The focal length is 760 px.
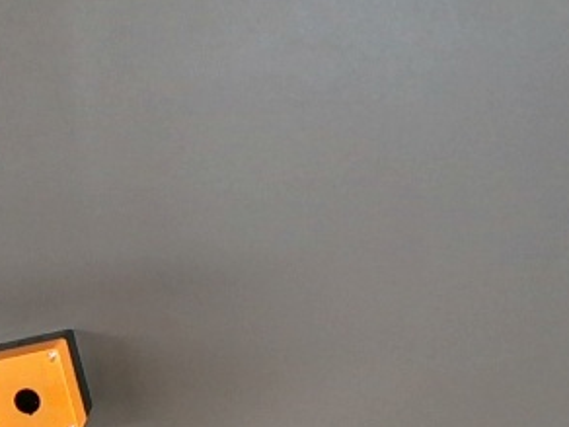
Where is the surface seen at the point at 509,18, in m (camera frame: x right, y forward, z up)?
(0.189, 0.655, 0.164)

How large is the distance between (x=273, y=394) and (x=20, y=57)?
0.370m

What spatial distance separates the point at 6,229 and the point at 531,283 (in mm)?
466

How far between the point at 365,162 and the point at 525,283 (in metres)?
0.180

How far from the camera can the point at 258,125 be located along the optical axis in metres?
0.651

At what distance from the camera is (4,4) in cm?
62.5

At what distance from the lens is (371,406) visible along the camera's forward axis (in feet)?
2.256

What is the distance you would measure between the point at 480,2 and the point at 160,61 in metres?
0.274

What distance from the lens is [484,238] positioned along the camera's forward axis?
67.6 centimetres

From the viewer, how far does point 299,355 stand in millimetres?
678

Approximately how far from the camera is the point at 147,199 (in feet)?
2.138

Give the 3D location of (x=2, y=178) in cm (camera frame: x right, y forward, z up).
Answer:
(-24.5, 64.1, 3.1)

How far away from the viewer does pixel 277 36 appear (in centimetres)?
64.4

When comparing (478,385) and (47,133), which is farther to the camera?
(478,385)

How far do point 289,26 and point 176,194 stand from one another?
17.2 centimetres

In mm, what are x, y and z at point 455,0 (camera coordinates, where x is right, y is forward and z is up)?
(142, 651, 178)

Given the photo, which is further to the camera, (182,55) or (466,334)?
(466,334)

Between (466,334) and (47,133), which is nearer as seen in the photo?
(47,133)

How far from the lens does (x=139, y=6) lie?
63.3 cm

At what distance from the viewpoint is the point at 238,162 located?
65.4 centimetres

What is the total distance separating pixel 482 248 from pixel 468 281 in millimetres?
32
